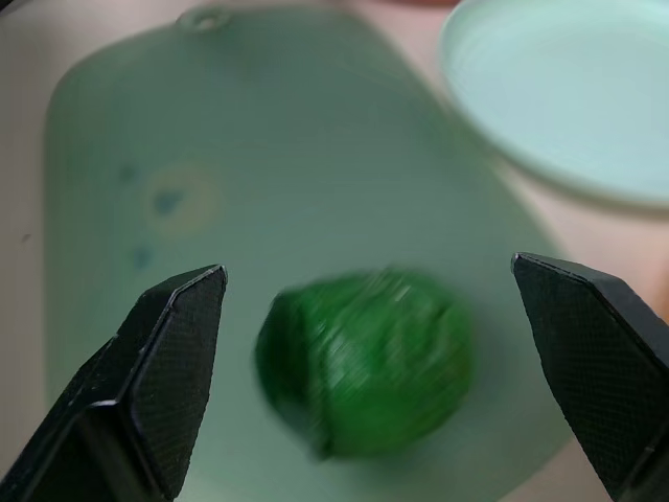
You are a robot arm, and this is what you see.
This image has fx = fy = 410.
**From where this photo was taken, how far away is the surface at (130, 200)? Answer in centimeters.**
I'd say 19.9 cm.

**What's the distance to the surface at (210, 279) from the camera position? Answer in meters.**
0.090 m, roughly.

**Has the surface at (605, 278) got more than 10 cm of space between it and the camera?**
no

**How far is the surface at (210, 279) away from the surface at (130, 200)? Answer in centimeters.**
Roughly 13.4 cm.

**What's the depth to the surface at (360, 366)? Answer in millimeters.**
Approximately 101 mm.

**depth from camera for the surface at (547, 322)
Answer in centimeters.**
Approximately 8.7 cm.

